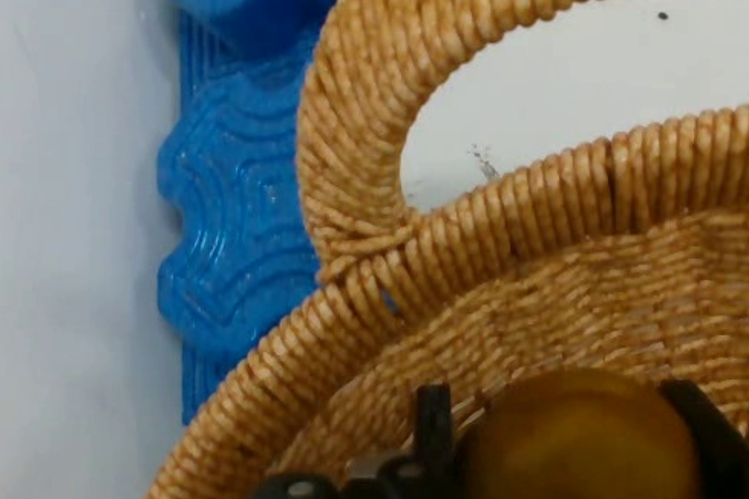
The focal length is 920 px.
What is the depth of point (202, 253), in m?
0.365
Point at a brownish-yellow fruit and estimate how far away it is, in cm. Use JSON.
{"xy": [590, 464], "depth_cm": 15.5}
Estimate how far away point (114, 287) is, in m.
0.371
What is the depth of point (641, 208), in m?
0.161
